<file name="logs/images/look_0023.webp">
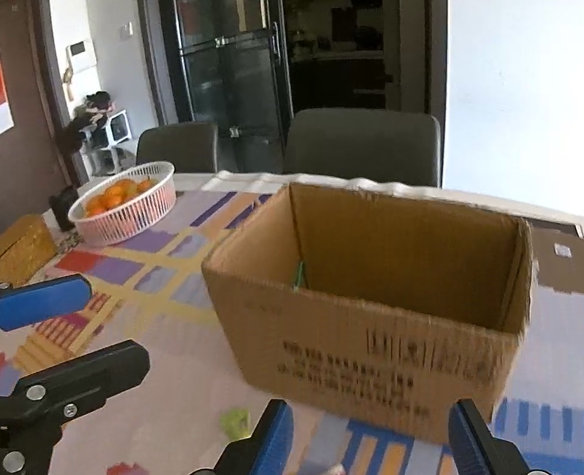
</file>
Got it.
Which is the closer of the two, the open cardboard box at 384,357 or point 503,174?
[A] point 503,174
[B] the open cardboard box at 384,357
[B]
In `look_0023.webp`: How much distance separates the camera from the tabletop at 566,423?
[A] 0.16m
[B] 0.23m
[B]
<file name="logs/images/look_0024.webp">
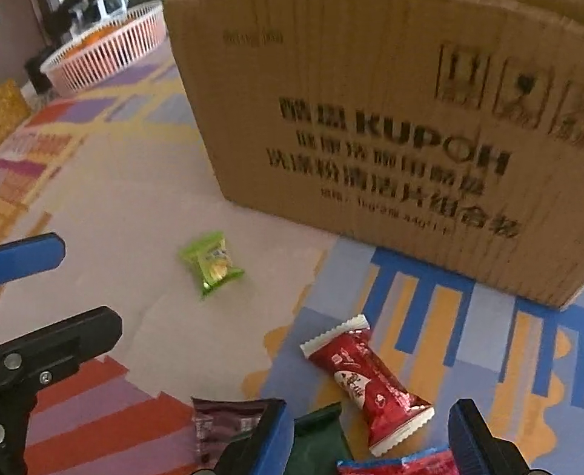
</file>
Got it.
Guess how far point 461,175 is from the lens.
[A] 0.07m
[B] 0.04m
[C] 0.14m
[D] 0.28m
[C]
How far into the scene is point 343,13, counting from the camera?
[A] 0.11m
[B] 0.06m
[A]
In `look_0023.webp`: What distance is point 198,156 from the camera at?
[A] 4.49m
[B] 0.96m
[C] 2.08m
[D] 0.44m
[B]
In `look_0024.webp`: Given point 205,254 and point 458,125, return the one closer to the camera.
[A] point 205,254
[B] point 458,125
[B]
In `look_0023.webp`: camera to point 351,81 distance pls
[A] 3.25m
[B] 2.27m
[A]
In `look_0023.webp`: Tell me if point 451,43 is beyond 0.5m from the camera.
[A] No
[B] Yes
[B]
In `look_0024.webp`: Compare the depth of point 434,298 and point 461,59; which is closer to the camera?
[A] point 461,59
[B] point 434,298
[A]
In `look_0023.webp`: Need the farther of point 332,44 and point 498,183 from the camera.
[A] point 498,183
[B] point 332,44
[B]
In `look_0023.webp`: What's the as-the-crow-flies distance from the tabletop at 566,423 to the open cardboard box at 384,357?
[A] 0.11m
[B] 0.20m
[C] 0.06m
[B]
